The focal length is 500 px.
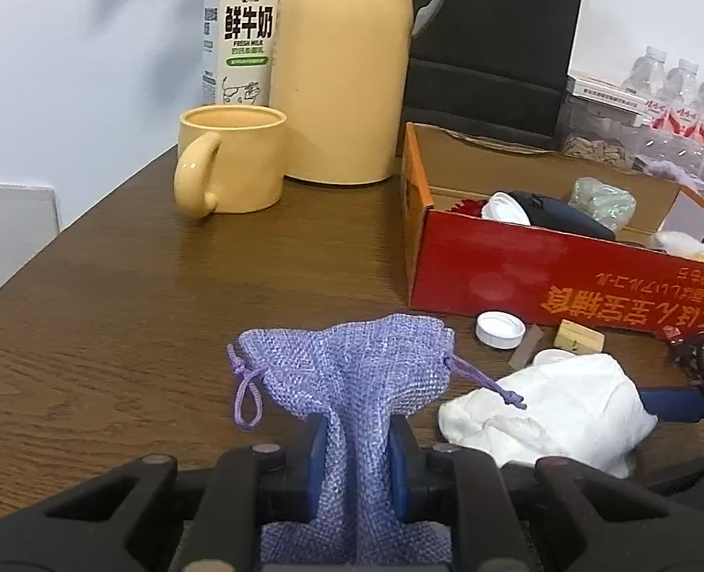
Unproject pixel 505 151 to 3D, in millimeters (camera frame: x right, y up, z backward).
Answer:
(153, 136, -477)

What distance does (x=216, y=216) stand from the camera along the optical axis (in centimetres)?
41.2

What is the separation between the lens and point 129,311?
0.289 m

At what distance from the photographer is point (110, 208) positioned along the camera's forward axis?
1.344ft

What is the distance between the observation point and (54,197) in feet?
2.716

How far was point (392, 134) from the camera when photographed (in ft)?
1.630

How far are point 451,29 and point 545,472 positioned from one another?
1.904 feet

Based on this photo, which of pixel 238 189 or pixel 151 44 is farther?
pixel 151 44

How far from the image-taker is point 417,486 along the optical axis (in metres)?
0.096

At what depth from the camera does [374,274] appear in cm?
35.7

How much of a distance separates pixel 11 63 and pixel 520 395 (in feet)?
3.144

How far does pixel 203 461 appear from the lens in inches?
7.99

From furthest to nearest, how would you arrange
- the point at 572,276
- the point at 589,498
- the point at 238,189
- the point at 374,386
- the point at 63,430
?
1. the point at 238,189
2. the point at 572,276
3. the point at 63,430
4. the point at 374,386
5. the point at 589,498

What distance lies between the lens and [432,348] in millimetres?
177

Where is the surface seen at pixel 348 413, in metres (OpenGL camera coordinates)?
(-0.001, -0.040, -0.157)

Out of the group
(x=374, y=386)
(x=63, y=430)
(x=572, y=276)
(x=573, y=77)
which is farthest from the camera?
(x=573, y=77)

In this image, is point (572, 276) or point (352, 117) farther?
point (352, 117)

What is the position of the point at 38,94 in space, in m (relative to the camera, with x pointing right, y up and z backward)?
(-0.556, 0.345, -0.723)

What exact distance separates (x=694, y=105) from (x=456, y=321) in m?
0.608

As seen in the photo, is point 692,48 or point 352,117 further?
point 692,48

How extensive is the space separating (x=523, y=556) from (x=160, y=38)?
0.807 meters

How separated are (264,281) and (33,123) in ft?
2.406

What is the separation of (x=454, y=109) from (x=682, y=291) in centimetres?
38.3
